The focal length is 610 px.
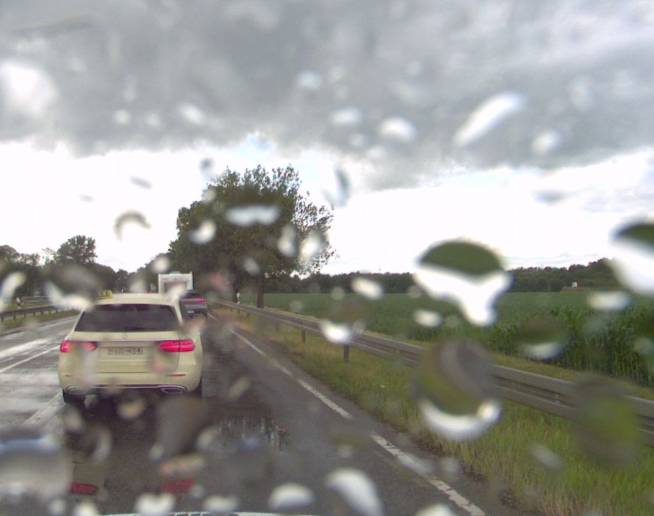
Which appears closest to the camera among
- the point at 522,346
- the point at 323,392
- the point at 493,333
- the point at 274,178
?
the point at 323,392

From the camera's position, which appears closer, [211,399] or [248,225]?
[211,399]

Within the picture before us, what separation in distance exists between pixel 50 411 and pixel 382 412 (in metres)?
3.95

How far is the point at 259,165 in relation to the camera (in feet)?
158

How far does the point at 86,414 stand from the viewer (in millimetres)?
6420

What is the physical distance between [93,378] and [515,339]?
16664 mm

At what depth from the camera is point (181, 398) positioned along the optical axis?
6.79 metres

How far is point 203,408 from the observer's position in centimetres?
691

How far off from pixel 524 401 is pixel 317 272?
37.9 m

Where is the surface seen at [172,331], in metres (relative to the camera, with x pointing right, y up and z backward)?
(-1.86, -0.85, -6.89)

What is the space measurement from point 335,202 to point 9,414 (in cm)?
4004

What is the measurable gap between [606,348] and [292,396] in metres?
11.6

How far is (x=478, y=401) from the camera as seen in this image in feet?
27.4

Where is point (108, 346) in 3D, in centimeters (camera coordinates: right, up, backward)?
(-259, -103, -671)

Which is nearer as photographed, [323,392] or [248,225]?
[323,392]

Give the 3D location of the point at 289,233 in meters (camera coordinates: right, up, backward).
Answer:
(-2.98, 1.63, -41.56)

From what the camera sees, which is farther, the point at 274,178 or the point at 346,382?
the point at 274,178

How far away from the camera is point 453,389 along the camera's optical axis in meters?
9.11

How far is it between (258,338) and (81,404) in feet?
37.2

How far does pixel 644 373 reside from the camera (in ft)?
54.0

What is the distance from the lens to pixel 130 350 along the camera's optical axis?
22.0 feet

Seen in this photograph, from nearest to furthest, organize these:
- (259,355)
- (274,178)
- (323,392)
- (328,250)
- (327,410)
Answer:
(327,410) → (323,392) → (259,355) → (328,250) → (274,178)

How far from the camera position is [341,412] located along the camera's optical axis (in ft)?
24.3
